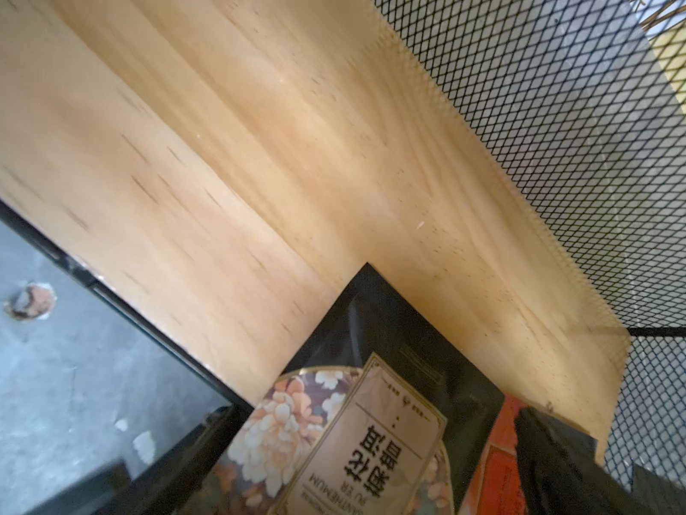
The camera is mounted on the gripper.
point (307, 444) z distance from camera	0.076 m
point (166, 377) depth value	0.100 m
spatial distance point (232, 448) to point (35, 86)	0.122 m
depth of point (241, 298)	0.111 m
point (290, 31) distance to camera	0.140 m
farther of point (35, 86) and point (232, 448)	point (35, 86)
